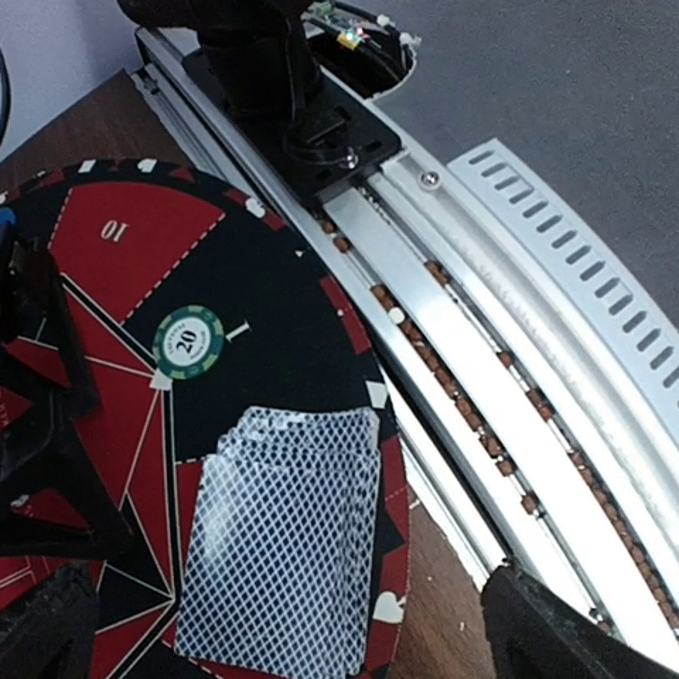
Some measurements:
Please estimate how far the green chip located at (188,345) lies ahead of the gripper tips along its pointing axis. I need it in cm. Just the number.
15.3
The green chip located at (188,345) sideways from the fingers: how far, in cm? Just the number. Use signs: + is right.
-5.2
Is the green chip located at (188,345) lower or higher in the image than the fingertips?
higher
